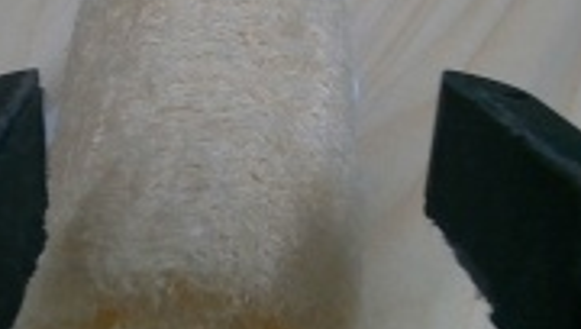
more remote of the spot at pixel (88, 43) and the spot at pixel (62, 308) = the spot at pixel (88, 43)
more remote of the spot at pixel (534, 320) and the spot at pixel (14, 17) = the spot at pixel (14, 17)
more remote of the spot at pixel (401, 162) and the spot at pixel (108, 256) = the spot at pixel (401, 162)
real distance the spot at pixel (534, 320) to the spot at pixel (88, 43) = 93 mm
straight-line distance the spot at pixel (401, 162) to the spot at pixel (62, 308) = 108 mm
